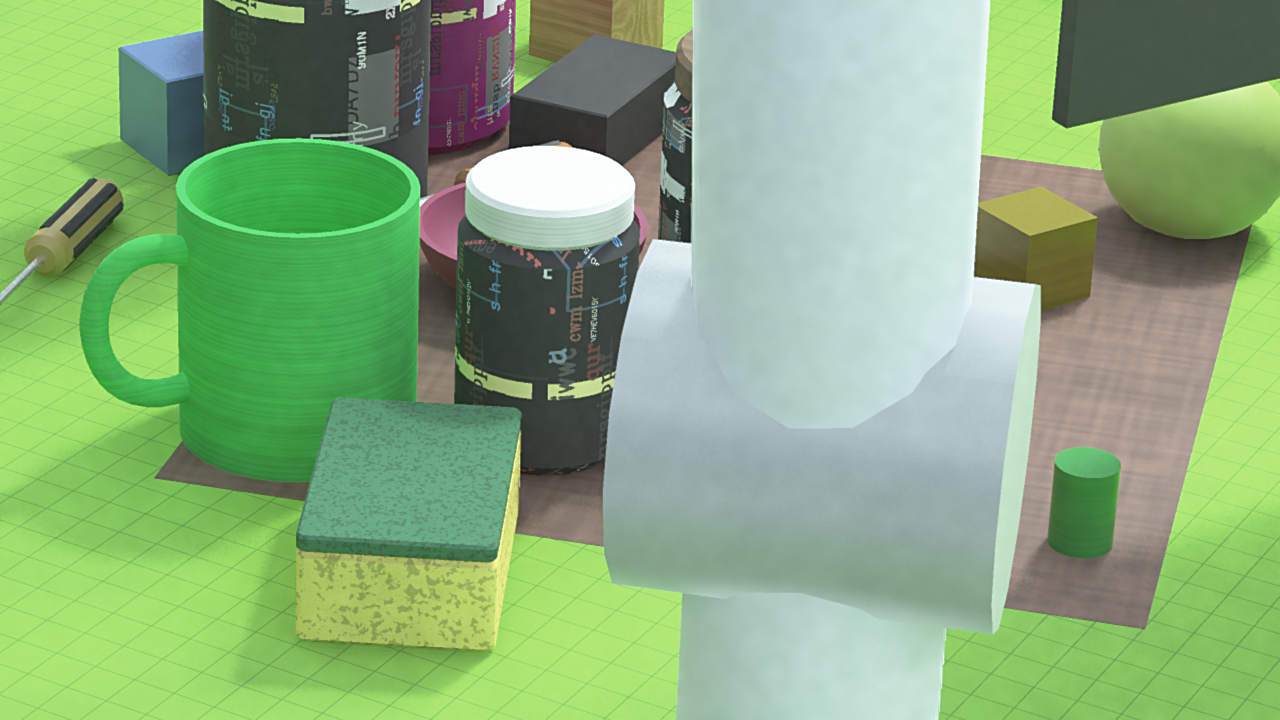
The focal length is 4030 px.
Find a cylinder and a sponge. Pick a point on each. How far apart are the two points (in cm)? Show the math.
Cylinder: at (1083, 502), depth ~ 134.9 cm
Sponge: at (409, 525), depth ~ 128.0 cm
Gap in the image plane ~ 22.2 cm
Depth gap = 134.9 - 128.0 = 6.9 cm
Straight-line distance = sqrt(gap in the image plane**2 + depth gap**2) = sqrt(22.2**2 + 6.9**2) = 23.2 cm
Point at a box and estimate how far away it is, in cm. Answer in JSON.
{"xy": [596, 99], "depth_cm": 162.7}
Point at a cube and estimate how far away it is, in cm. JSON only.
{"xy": [1037, 244], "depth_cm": 151.6}
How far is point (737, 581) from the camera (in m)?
1.038
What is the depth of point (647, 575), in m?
1.046
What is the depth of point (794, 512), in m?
1.016
